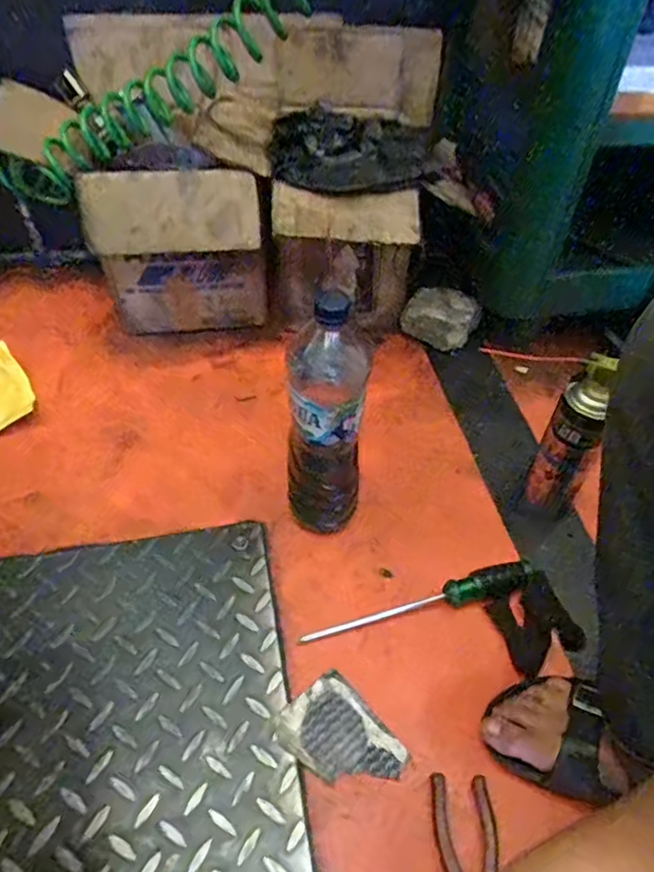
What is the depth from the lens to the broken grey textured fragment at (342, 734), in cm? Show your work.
Edge pixels: (312, 683), (397, 779)
Physical size across the view: about 12.4 cm
Apparent size = sqrt((397 - 312)^2 + (779 - 683)^2) = 128 px
Focal length: about 600 px
Depth = focal length * physical size / apparent size = 600 * 12.4 / 128 = 58.1 cm
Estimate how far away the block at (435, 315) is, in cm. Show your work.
Edge pixels: (408, 300), (472, 332)
Physical size across the view: about 11.4 cm
Apparent size = sqrt((472 - 408)^2 + (332 - 300)^2) = 72 px
Depth = focal length * physical size / apparent size = 600 * 11.4 / 72 = 95.0 cm
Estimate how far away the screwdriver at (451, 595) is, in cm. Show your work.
Edge pixels: (301, 637), (528, 579)
Physical size across the view: about 26.2 cm
Apparent size = sqrt((528 - 301)^2 + (637 - 579)^2) = 234 px
Depth = focal length * physical size / apparent size = 600 * 26.2 / 234 = 67.2 cm
